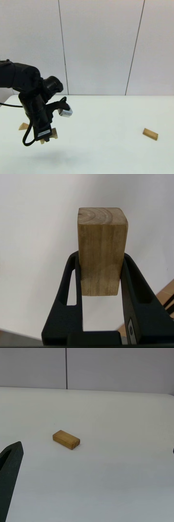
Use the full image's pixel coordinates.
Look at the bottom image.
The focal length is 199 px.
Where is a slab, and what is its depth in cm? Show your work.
Location: (66, 439)
Endpoints: (54, 433), (77, 445)
Size in the image = sqrt((77 - 54)^2 + (445 - 433)^2) = 26 px
Real size ≈ 6.0 cm
Depth = focal length * real size / size in the image = 199 * 6.0 / 26 = 45.9 cm
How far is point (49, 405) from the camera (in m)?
0.588
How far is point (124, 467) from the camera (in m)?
0.401
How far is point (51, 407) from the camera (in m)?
0.581
